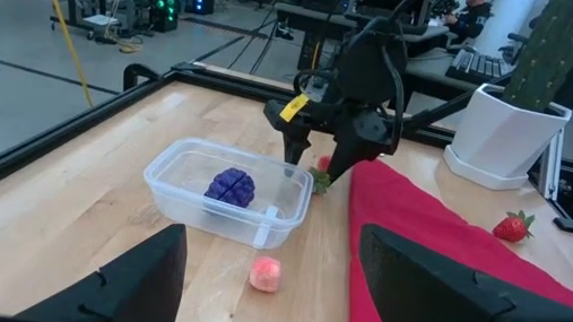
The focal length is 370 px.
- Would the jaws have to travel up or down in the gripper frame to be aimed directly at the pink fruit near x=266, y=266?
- Down
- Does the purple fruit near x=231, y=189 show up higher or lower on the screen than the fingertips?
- Higher
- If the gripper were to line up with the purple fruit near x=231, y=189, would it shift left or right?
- Left
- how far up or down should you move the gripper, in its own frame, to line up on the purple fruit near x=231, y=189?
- 9.0 centimeters down
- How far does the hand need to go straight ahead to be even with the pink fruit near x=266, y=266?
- About 18.5 centimeters
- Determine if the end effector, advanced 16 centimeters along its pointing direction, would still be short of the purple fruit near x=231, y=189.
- Yes
